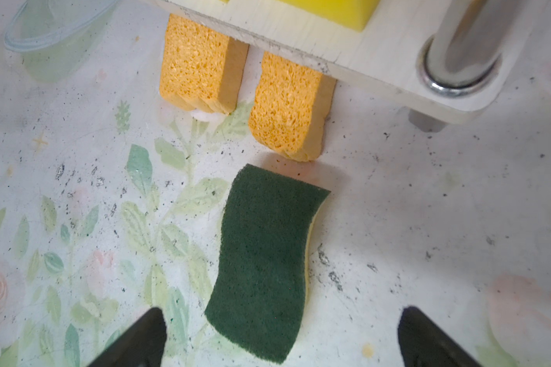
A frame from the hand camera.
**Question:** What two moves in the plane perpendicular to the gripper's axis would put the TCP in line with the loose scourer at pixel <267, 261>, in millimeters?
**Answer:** Left by 9 mm, down by 43 mm.

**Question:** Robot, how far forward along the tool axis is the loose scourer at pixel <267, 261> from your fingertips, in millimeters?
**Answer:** About 73 mm.

